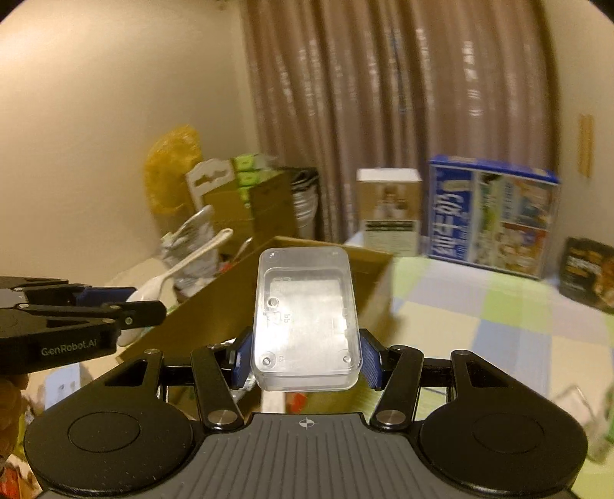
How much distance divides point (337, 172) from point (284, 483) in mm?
1707

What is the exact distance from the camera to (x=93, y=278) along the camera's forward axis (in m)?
1.257

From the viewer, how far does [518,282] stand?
1.604ft

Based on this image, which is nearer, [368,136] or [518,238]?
[518,238]

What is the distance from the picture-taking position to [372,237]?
0.630 m

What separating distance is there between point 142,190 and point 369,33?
151.8cm

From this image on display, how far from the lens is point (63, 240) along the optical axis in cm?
106.8

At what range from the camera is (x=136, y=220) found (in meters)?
1.403

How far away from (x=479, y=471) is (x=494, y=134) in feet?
4.984

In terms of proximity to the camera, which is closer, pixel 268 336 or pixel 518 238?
pixel 268 336

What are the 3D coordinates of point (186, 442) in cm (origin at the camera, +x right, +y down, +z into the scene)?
(-2.4, 3.6, 4.6)

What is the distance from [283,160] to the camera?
188.6 centimetres

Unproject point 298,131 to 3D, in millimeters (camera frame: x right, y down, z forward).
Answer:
(-44, -857, 1697)

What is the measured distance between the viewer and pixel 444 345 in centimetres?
39.7

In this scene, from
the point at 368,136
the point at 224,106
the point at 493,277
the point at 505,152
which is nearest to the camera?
the point at 493,277

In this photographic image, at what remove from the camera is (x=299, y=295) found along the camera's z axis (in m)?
0.148

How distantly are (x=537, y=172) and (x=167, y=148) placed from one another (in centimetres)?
153.8
